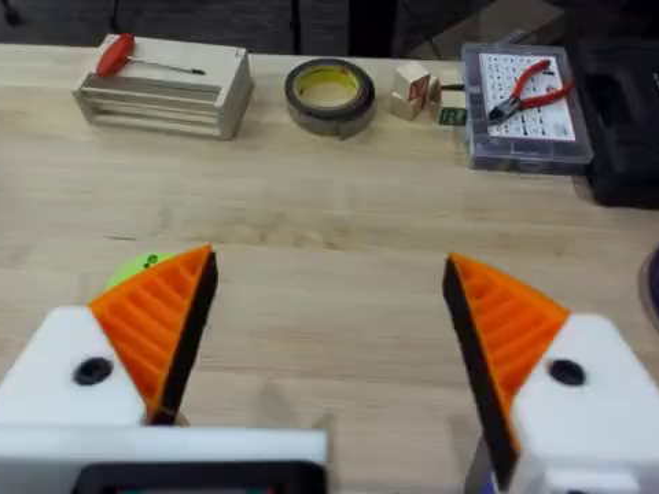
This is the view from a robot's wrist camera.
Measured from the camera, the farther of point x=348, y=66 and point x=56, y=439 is point x=348, y=66.
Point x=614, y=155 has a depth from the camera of 0.520 m.
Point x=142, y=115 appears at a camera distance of 0.611 m.
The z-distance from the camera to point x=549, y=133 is 0.564 m.
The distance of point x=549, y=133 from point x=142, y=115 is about 0.480 m.
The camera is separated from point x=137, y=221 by 0.540 m.
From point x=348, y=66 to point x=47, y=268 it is 0.423 m.
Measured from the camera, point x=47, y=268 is 0.508 m away.
